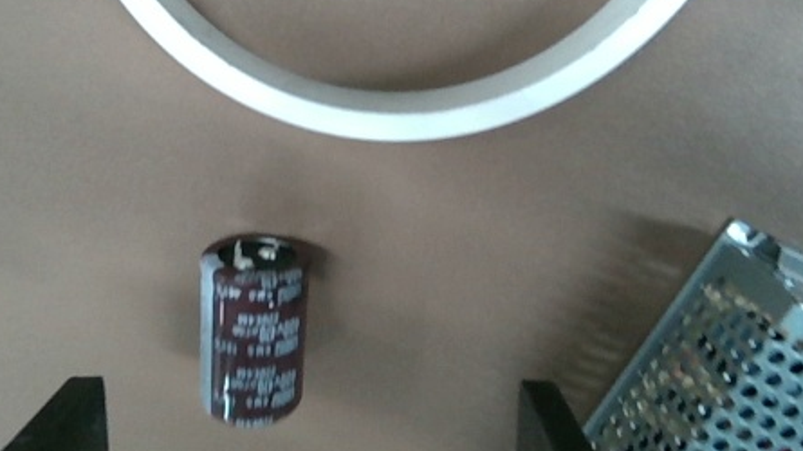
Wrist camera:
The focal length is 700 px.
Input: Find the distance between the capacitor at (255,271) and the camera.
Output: 18.5 cm
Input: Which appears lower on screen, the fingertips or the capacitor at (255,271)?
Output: the fingertips
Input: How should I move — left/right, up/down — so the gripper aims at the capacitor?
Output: left 1.6 cm / up 2.9 cm
